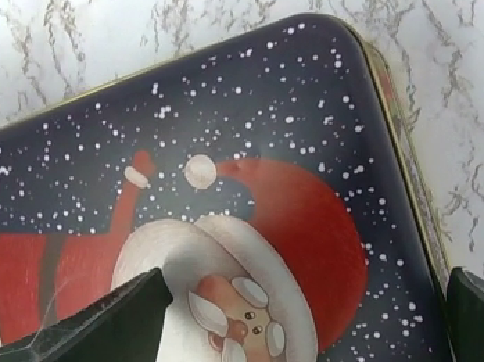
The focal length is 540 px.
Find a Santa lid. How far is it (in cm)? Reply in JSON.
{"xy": [298, 244], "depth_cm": 13.9}
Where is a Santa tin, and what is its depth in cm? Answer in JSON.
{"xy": [236, 168], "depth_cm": 14.1}
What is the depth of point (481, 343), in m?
0.118
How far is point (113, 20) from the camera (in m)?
0.216
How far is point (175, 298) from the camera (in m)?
0.153
